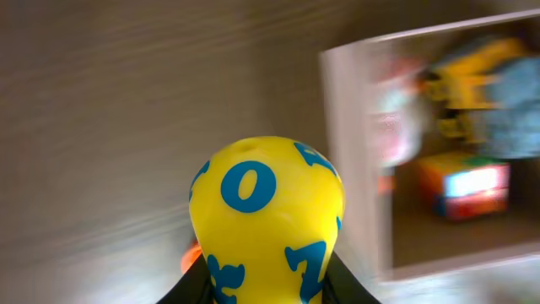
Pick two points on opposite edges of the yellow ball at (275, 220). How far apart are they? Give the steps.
Real size ≈ 4.0 cm
Edges: (191, 220), (340, 220)
Size in pixels = 340 - 191 = 149 px
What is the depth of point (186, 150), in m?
0.278
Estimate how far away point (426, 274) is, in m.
0.221
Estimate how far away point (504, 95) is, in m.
0.212
